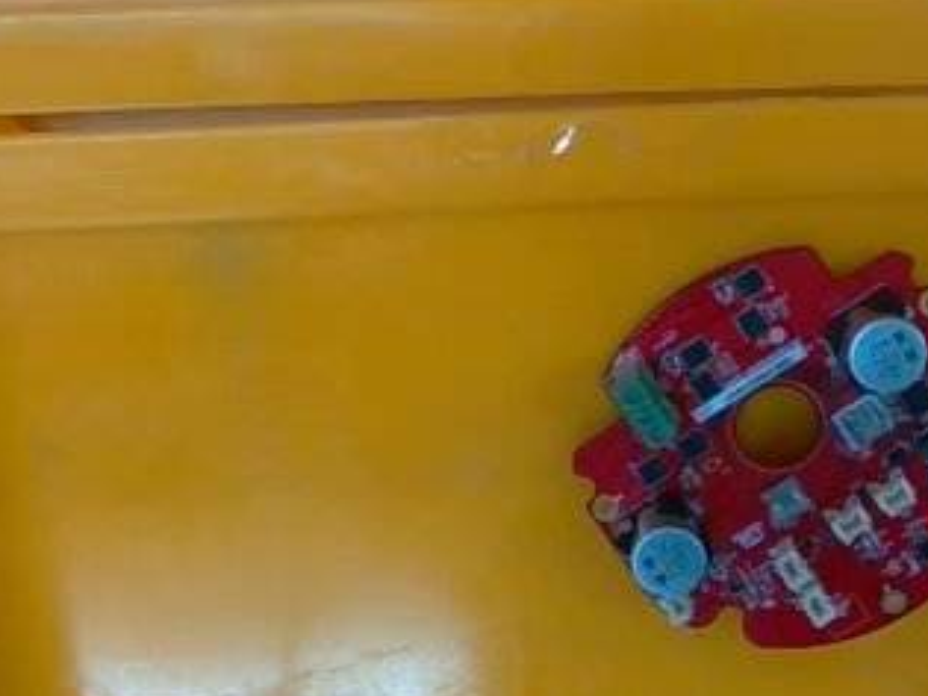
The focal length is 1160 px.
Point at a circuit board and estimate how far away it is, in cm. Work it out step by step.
Pixel: (788, 446)
Edge pixels: (691, 287), (908, 613)
Size in the image = sqrt((908 - 691)^2 + (613 - 287)^2) = 392 px
Real size: about 9.0 cm
Depth = focal length * real size / size in the image = 1160 * 9.0 / 392 = 26.6 cm
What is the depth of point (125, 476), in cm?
26.3
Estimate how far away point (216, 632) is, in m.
0.278
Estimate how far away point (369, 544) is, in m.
0.271
